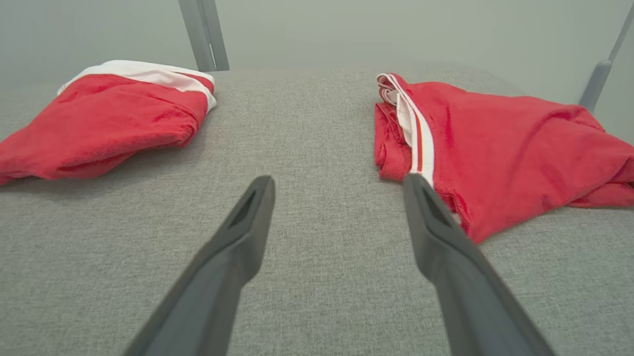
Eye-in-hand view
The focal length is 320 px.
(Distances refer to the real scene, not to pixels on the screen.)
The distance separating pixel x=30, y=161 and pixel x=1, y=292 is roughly 9.2 cm.
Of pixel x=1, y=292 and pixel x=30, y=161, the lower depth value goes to pixel x=1, y=292.
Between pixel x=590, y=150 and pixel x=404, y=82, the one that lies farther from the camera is pixel x=404, y=82.
